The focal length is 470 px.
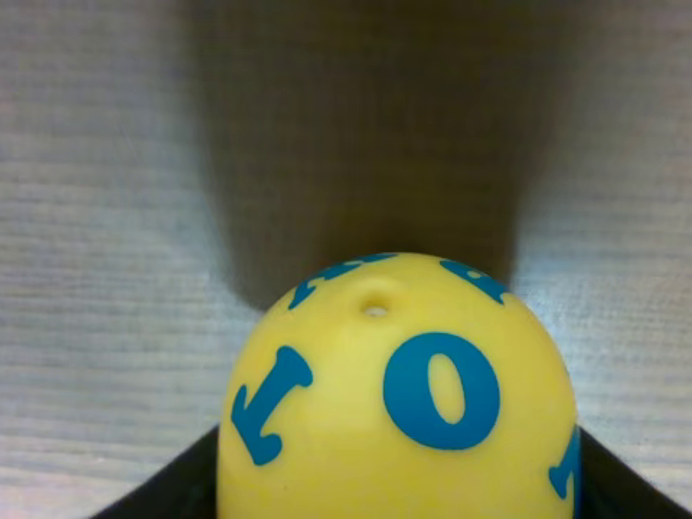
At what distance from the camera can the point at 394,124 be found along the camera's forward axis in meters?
0.089

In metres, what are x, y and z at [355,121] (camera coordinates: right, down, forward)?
(0.002, -0.026, 0.089)

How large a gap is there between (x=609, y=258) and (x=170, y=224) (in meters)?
0.096

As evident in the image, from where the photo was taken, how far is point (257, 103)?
8.9cm

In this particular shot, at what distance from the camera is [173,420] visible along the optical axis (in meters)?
0.133

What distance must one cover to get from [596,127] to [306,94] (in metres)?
0.055

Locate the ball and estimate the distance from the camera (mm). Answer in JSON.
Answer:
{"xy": [395, 389], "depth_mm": 61}

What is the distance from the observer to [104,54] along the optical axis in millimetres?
87

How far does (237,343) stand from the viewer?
118 mm

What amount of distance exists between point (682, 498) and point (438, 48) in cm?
15.6

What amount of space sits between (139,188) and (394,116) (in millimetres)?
54

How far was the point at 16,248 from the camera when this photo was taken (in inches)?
4.27

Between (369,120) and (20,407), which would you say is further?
(20,407)

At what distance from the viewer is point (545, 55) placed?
80mm

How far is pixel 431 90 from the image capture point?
85mm

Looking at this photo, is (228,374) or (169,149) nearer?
(169,149)

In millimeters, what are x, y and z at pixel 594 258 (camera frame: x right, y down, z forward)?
(55, 0, 99)

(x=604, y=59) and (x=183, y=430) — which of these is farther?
(x=183, y=430)
